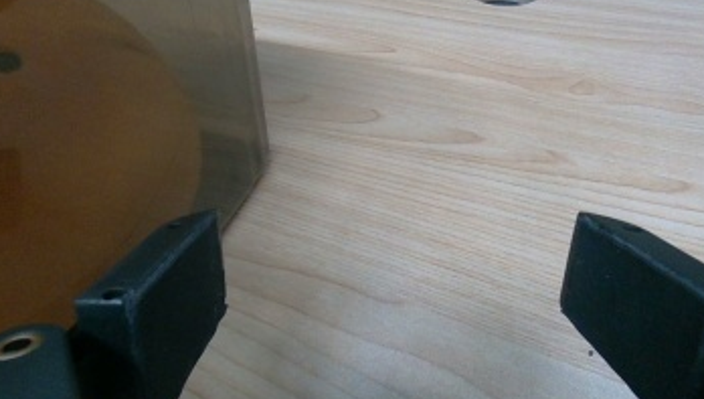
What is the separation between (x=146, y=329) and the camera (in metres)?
0.065

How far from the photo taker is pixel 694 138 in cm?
19.5

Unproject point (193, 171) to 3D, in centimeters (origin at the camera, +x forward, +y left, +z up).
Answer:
(14.8, 5.3, 0.9)

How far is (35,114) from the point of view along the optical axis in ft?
0.320

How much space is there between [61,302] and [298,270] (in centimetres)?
7.9

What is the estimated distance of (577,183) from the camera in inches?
7.13

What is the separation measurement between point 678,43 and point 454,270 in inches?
8.18

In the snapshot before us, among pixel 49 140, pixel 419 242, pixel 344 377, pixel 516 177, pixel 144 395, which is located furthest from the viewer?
pixel 516 177

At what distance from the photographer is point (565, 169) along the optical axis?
187 millimetres

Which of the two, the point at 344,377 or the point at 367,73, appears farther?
the point at 367,73

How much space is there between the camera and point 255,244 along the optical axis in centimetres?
16.9

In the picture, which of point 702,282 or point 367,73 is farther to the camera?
point 367,73

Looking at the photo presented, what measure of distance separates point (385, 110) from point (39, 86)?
0.505 ft

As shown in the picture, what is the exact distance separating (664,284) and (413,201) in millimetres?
113

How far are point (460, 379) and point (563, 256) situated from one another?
61 mm

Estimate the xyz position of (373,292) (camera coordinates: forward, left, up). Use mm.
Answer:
(152, -7, -32)

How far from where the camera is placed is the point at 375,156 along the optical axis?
0.200 m

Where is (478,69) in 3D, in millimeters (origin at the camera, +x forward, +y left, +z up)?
(244, -69, 71)

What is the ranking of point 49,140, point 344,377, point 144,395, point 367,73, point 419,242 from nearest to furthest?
point 144,395 → point 49,140 → point 344,377 → point 419,242 → point 367,73

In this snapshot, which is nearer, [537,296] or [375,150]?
[537,296]

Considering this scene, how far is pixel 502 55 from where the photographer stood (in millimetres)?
252

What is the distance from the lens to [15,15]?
92mm

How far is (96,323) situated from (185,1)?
4.05 inches
